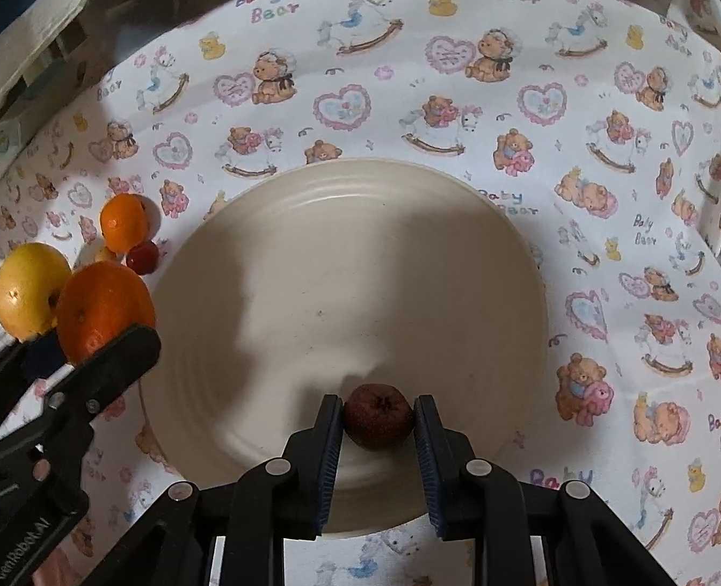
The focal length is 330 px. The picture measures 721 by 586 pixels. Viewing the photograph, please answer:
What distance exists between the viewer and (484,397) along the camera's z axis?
11.7 cm

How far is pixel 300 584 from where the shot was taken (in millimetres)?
95

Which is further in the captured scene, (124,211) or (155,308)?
(124,211)

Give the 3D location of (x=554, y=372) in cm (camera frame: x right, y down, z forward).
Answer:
(8.7, 3.4, 12.6)

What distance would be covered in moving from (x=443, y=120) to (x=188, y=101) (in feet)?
0.558

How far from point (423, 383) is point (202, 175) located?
0.720 feet

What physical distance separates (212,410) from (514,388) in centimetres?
13.4

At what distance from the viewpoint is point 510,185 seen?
20.2cm

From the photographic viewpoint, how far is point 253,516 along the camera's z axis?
0.190 feet

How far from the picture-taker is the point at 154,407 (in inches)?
4.93

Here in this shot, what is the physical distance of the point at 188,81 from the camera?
0.160 meters

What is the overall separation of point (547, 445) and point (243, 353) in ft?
0.486

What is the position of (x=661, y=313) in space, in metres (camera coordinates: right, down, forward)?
(0.187, 0.008, 0.142)

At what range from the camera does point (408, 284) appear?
0.159m

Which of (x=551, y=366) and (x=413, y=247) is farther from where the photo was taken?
(x=413, y=247)

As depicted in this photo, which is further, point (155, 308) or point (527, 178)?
point (527, 178)

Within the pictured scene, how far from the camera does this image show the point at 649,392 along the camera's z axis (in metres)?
0.116
